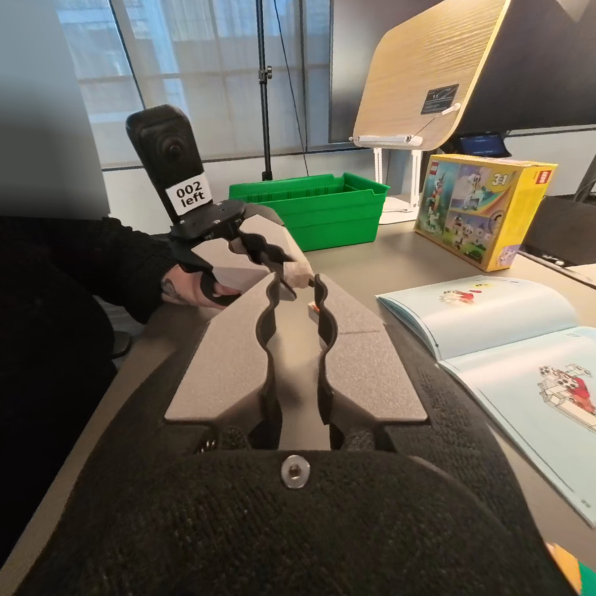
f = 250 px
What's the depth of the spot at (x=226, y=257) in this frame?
18cm
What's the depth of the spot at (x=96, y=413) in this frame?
22cm
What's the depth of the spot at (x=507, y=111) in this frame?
138cm
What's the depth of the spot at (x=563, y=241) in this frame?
43cm
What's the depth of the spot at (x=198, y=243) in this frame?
21cm
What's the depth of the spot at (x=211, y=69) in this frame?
232cm
